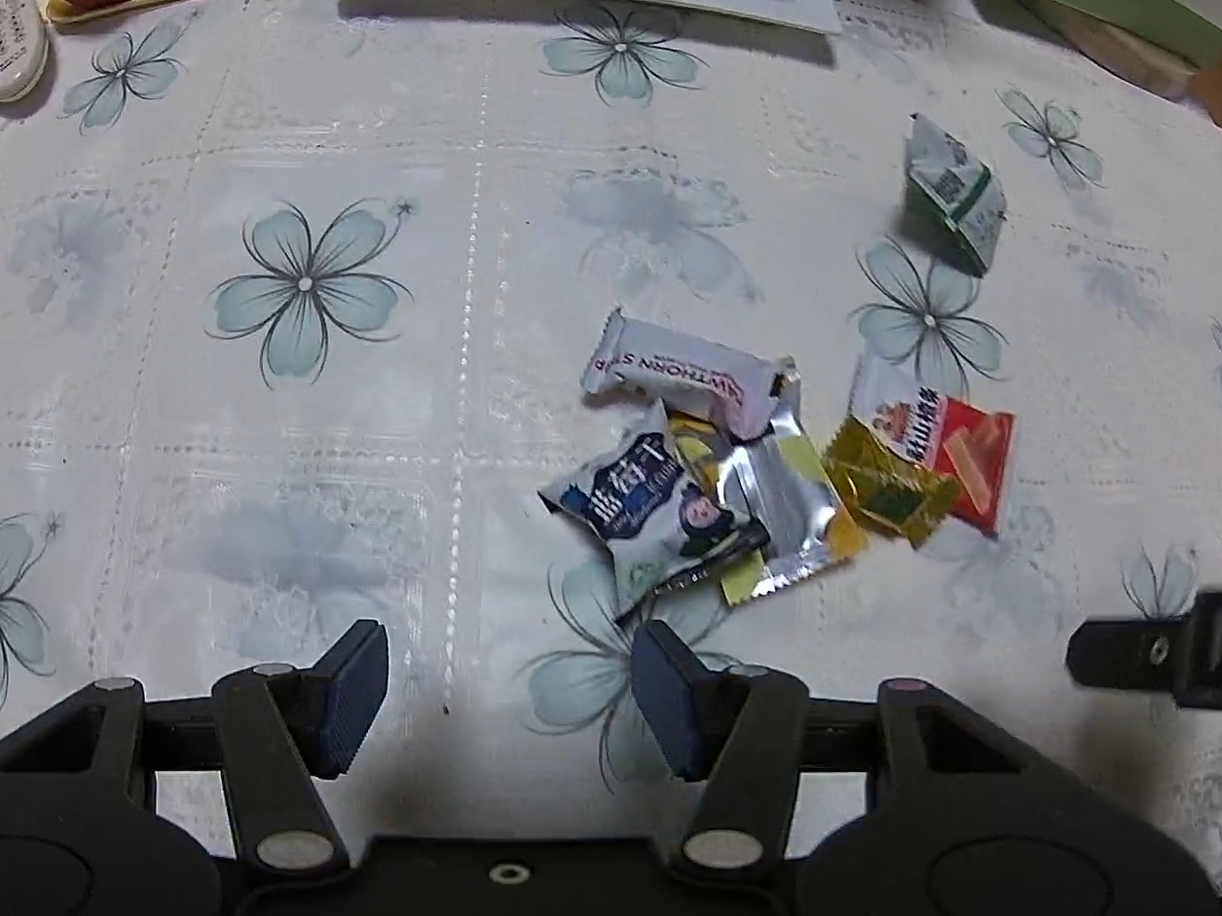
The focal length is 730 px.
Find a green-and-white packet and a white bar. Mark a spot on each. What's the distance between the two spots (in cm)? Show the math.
Green-and-white packet: at (951, 199), depth ≈ 24.4 cm
White bar: at (686, 384), depth ≈ 22.7 cm
Offset across the image ≈ 15.0 cm
Depth offset = 24.4 - 22.7 = 1.7 cm
Total distance = sqrt(offset across the image^2 + depth offset^2) = sqrt(15.0^2 + 1.7^2) = 15.1 cm
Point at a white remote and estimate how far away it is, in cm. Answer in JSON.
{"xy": [5, 33], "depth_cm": 28.2}
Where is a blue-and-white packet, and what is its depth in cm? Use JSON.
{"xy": [648, 510], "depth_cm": 21.1}
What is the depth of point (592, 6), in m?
0.305
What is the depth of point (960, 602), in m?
0.231
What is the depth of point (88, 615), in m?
0.228
